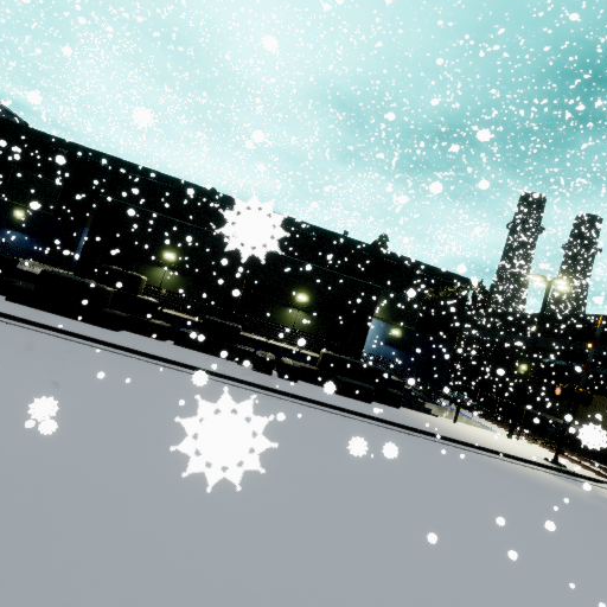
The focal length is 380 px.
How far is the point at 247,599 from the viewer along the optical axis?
15.3 ft

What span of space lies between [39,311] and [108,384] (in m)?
9.31

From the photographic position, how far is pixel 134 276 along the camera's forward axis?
19.3 m

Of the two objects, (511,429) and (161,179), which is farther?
(161,179)

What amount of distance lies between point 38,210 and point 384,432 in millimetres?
29524

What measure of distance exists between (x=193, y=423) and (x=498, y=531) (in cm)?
1080

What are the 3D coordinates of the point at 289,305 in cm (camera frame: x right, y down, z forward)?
(-76, 10, 2293)

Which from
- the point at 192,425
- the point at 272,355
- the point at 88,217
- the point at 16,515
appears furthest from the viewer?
the point at 88,217

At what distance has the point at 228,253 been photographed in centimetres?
2244

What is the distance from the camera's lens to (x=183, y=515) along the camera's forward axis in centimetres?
595

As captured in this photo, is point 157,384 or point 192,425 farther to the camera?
point 157,384

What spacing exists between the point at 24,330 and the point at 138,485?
11.2 metres

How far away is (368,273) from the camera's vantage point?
31843mm

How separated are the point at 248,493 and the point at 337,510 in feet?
5.94

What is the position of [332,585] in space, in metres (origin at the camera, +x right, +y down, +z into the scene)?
(0.42, 3.89, 5.34)

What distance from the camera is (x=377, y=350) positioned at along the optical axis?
31.9 m

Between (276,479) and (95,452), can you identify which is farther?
(276,479)

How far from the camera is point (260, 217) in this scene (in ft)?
2.25

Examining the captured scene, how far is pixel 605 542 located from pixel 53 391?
14.9 metres

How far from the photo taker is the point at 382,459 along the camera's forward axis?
11.7m

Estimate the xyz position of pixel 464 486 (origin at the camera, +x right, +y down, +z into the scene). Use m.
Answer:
(4.89, 5.54, 11.44)

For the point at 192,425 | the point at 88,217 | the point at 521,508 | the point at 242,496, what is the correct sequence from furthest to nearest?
the point at 88,217 → the point at 521,508 → the point at 242,496 → the point at 192,425

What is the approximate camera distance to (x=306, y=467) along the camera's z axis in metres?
9.27
